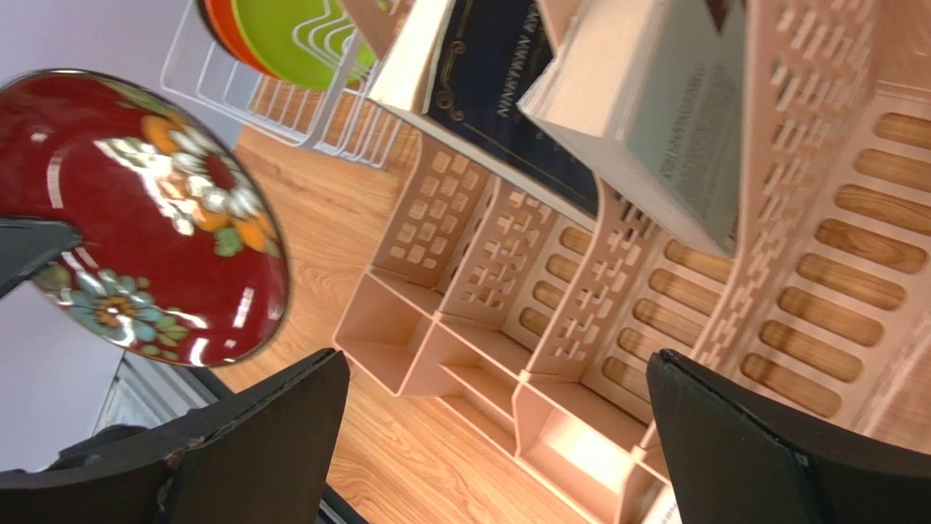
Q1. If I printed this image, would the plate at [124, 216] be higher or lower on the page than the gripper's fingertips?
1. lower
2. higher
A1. 2

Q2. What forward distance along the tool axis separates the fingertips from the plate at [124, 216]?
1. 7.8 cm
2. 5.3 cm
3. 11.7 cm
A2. 3

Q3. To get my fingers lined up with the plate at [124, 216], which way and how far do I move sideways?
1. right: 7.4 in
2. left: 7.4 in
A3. 2

